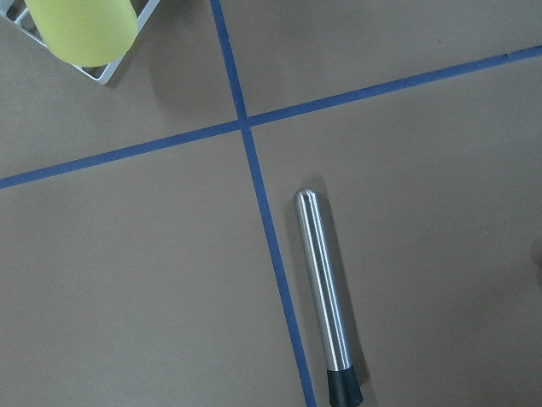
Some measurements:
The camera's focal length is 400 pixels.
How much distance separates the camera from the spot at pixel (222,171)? 39.8 cm
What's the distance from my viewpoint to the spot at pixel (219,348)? 39.8 cm
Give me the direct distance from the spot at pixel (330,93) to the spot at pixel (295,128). 4.9 cm
